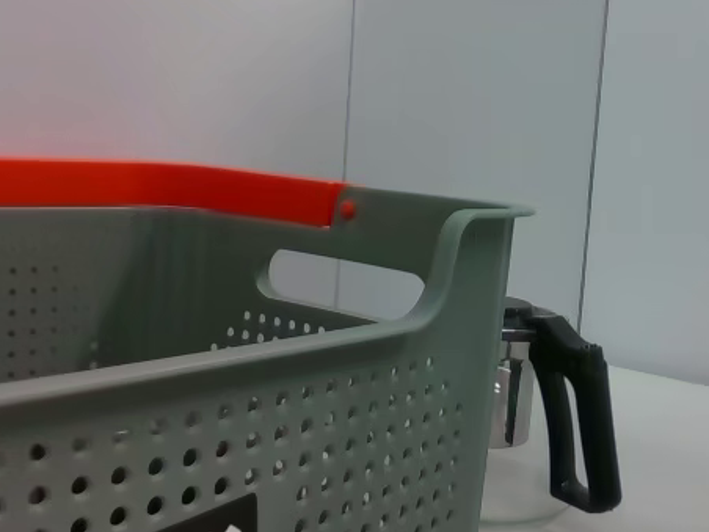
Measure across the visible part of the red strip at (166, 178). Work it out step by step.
Actual size ≈ 2.4 cm
Endpoints: (165, 207), (167, 163)
Size in the image = √((167 − 165)² + (207 − 163)²) = 44 px
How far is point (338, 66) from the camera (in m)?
0.649
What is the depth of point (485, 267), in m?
0.357
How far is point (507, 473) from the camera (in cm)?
60.9
